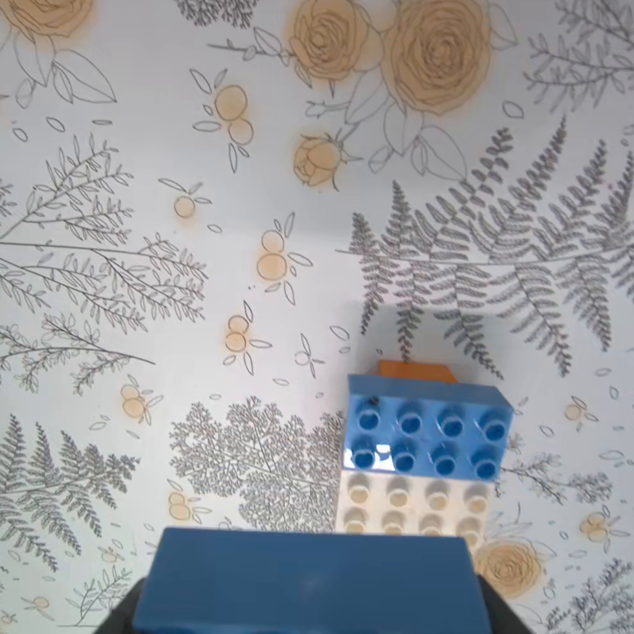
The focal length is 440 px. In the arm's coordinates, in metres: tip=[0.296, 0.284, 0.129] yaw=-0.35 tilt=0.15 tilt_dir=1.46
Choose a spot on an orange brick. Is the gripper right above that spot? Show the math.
Orange brick: at (399, 369)
Where the gripper would land: (307, 600)
Error right in the image ~ 0.038 m
Error up in the image ~ 0.009 m
Image right, in the arm's axes = (cos(yaw), sin(yaw)) = (cos(-0.35), sin(-0.35)) = (0.939, -0.343)
Image up, in the arm's axes = (-sin(yaw), cos(yaw)) = (0.343, 0.939)
Move = error right * image right + error up * image up = 0.038 * (0.939, -0.343) + 0.009 * (0.343, 0.939) = (0.039, -0.005) m
New position = tip + move = (0.296, 0.284) + (0.039, -0.005) = (0.335, 0.279) m
Distance to move = sqrt(0.039**2 + (-0.005)**2) = 0.039 m
Lined up (within 0.02 m)? 0.039 >= 0.02, so no
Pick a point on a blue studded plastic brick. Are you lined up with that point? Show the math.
Blue studded plastic brick: at (248, 633)
Where the gripper would land: (307, 600)
Error right in the image ~ -0.009 m
Error up in the image ~ 0.011 m, ignoring height (the point only appears below the landing spot because of the viewpoint)
Image right, in the arm's axes = (cos(yaw), sin(yaw)) = (cos(-0.35), sin(-0.35)) = (0.939, -0.343)
Image up, in the arm's axes = (-sin(yaw), cos(yaw)) = (0.343, 0.939)
Move = error right * image right + error up * image up = -0.009 * (0.939, -0.343) + 0.011 * (0.343, 0.939) = (-0.005, 0.013) m
New position = tip + move = (0.296, 0.284) + (-0.005, 0.013) = (0.291, 0.297) m
Distance to move = sqrt((-0.005)**2 + 0.013**2) = 0.014 m
Lined up (within 0.02 m)? 0.014 < 0.02, so yes
